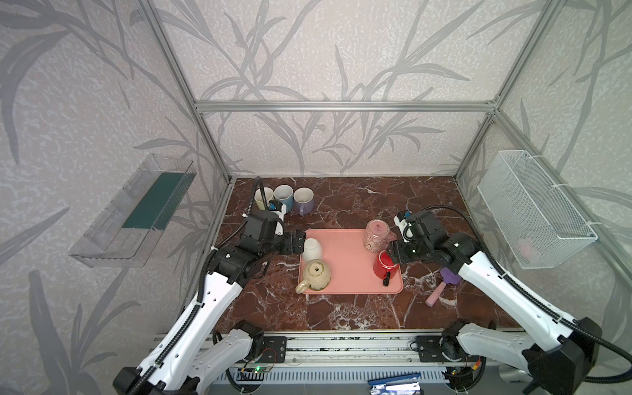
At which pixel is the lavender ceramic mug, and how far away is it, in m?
(304, 197), 1.081 m
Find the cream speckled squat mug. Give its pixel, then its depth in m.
(317, 275), 0.816 m
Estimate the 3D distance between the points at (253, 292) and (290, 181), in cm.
55.7
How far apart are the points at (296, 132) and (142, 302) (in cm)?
81.8
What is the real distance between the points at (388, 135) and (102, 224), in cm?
103.3
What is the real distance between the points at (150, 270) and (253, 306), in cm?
34.6
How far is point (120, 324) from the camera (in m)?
0.660
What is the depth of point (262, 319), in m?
0.816
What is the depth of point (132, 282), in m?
0.697
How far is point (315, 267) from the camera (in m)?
0.836
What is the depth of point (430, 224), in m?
0.581
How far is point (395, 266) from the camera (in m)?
0.846
